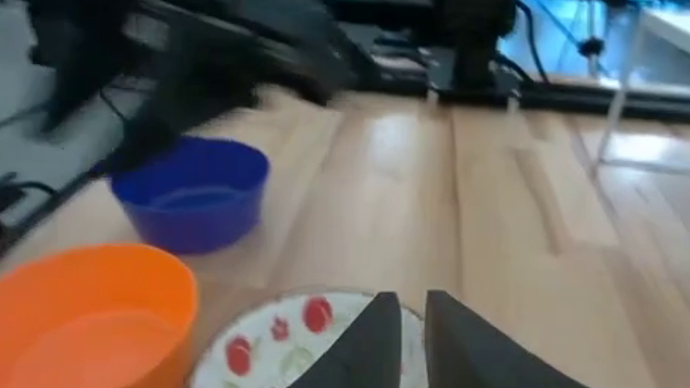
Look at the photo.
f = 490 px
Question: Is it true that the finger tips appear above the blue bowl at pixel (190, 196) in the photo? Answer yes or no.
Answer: No

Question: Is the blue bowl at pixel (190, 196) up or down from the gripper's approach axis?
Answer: Down

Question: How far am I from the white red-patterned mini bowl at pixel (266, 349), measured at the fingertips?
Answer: 0.154 meters

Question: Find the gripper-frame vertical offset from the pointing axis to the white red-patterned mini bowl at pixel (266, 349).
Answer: Down 0.086 meters

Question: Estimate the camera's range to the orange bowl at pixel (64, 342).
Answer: 0.282 meters

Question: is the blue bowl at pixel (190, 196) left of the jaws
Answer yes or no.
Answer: Yes

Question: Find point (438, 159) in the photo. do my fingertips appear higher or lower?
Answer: Lower

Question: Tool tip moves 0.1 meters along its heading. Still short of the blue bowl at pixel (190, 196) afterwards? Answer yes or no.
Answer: Yes

